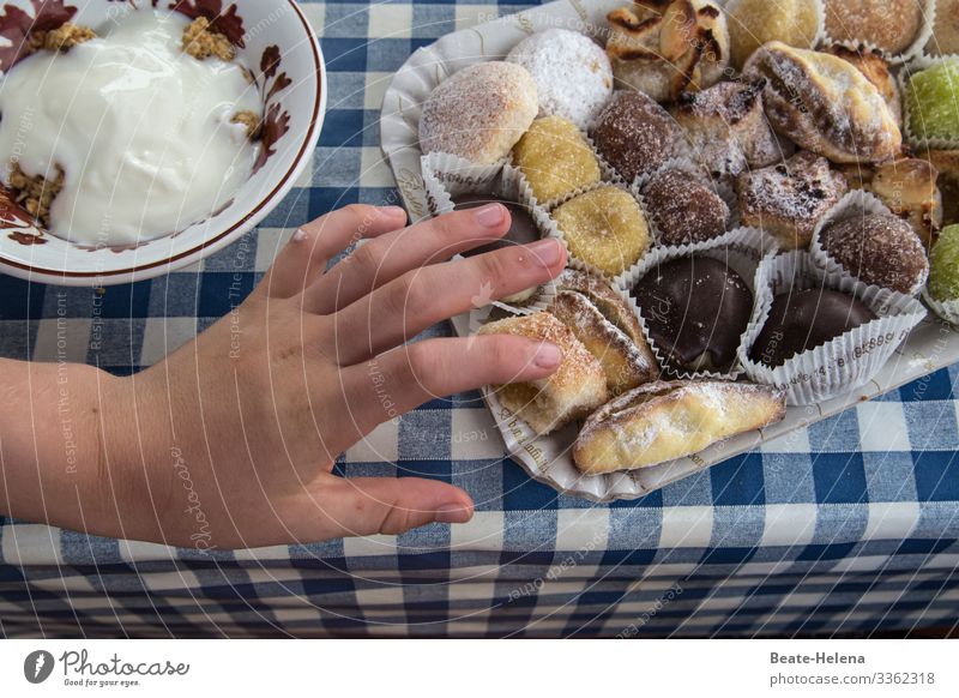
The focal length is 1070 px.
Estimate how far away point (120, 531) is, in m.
0.280
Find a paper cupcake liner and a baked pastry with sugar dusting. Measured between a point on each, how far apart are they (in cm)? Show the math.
Paper cupcake liner: at (843, 349), depth ≈ 28.7 cm
Baked pastry with sugar dusting: at (671, 422), depth ≈ 27.7 cm
Difference across the image ≈ 5.2 cm
Depth difference = 28.7 − 27.7 = 1.0 cm
Total distance = √(difference across the image² + depth difference²) = √(5.2² + 1.0²) = 5.3 cm
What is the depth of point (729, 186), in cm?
32.2
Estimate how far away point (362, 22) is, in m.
0.359
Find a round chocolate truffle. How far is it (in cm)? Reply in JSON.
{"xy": [695, 312], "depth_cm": 29.7}
